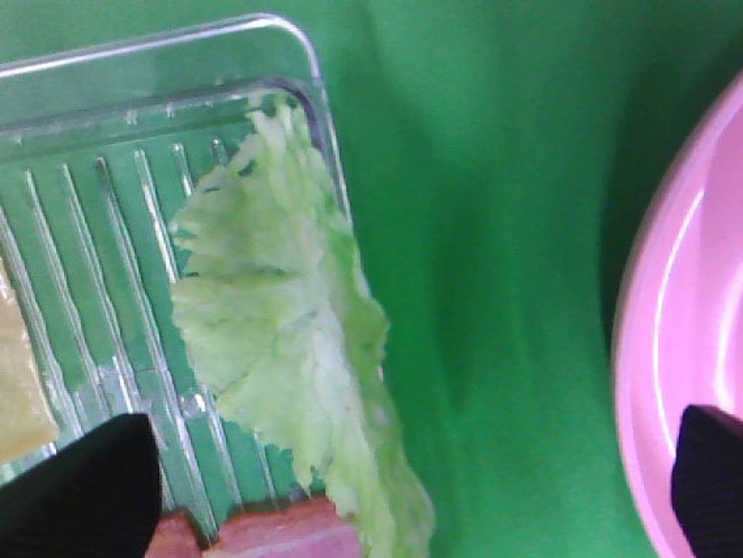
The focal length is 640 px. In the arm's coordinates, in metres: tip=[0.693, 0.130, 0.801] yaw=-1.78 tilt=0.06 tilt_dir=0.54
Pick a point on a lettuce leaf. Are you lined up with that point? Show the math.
Lettuce leaf: pixel (282, 326)
Where the gripper would land: (420, 319)
Offset right in the picture ≈ -0.036 m
Offset up in the picture ≈ 0.003 m
Picture right, in the arm's axes = (cos(yaw), sin(yaw)) = (cos(-1.78), sin(-1.78)) = (-0.208, -0.978)
Picture up, in the arm's axes = (-sin(yaw), cos(yaw)) = (0.978, -0.208)
Move = offset right × picture right + offset up × picture up = -0.036 × (-0.208, -0.978) + 0.003 × (0.978, -0.208) = (0.010, 0.035) m
Goal = tip + move = (0.693, 0.130) + (0.010, 0.035) = (0.703, 0.165) m
Distance to move = √(0.010² + 0.035²) = 0.036 m
Lined up (within 0.02 m)? 0.036 ≥ 0.02, so no
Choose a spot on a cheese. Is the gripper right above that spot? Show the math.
Cheese: pixel (28, 424)
Where the gripper would land: (420, 319)
Offset right in the picture ≈ -0.115 m
Offset up in the picture ≈ -0.034 m
Picture right, in the arm's axes = (cos(yaw), sin(yaw)) = (cos(-1.78), sin(-1.78)) = (-0.208, -0.978)
Picture up, in the arm's axes = (-sin(yaw), cos(yaw)) = (0.978, -0.208)
Move = offset right × picture right + offset up × picture up = -0.115 × (-0.208, -0.978) + (-0.034) × (0.978, -0.208) = (-0.009, 0.120) m
Goal = tip + move = (0.693, 0.130) + (-0.009, 0.120) = (0.684, 0.250) m
Distance to move = √((-0.009)² + 0.120²) = 0.120 m
Lined up (within 0.02 m)? 0.120 ≥ 0.02, so no
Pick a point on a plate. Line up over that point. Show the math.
Plate: pixel (697, 301)
Where the gripper would land: (420, 319)
Offset right in the picture ≈ 0.074 m
Offset up in the picture ≈ 0.011 m
Picture right, in the arm's axes = (cos(yaw), sin(yaw)) = (cos(-1.78), sin(-1.78)) = (-0.208, -0.978)
Picture up, in the arm's axes = (-sin(yaw), cos(yaw)) = (0.978, -0.208)
Move = offset right × picture right + offset up × picture up = 0.074 × (-0.208, -0.978) + 0.011 × (0.978, -0.208) = (-0.005, -0.075) m
Goal = tip + move = (0.693, 0.130) + (-0.005, -0.075) = (0.688, 0.055) m
Distance to move = √((-0.005)² + (-0.075)²) = 0.075 m
Lined up already (within 0.02 m)? 0.075 ≥ 0.02, so no
